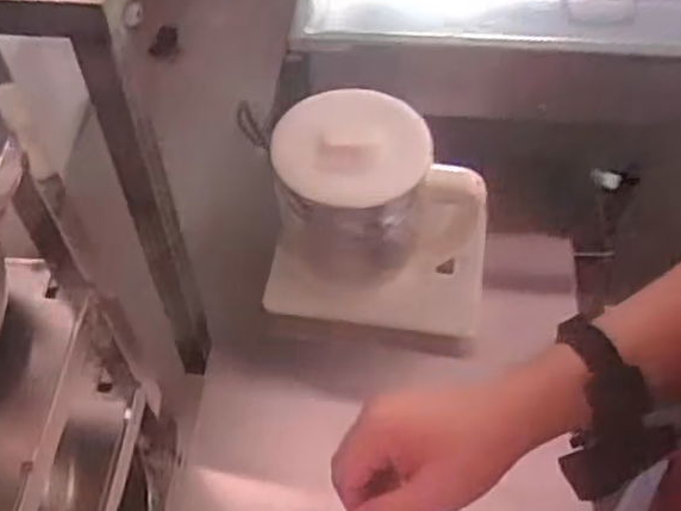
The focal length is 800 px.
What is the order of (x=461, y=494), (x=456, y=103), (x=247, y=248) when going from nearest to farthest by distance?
(x=461, y=494) < (x=247, y=248) < (x=456, y=103)

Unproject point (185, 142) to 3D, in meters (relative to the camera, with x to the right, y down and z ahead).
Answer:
(-0.179, -0.130, 0.917)

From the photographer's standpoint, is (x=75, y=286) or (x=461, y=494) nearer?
(x=461, y=494)

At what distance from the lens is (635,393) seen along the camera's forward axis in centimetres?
50.6

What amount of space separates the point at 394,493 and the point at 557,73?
2.622 ft

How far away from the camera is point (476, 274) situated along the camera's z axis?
883mm

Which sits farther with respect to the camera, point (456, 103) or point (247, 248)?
point (456, 103)

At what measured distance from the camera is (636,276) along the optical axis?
141.0cm

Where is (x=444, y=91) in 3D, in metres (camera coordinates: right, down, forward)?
(0.146, -0.231, 1.136)

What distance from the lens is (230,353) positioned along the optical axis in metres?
1.127

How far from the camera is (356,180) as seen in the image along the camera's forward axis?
755 millimetres

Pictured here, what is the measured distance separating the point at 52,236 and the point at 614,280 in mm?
1077

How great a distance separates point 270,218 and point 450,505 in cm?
61.0

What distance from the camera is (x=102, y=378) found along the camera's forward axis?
0.716m

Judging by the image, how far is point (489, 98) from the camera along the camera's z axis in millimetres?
1164

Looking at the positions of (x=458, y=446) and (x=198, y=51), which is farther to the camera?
(x=198, y=51)

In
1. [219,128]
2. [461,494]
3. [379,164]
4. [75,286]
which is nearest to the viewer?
[461,494]

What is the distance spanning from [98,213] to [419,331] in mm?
402

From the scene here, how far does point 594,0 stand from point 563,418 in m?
0.765

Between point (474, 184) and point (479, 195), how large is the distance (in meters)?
0.014

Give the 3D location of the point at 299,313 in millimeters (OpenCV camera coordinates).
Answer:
(-46, 65, 892)

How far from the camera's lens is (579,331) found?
20.51 inches

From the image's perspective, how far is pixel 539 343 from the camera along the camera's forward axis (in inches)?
47.21
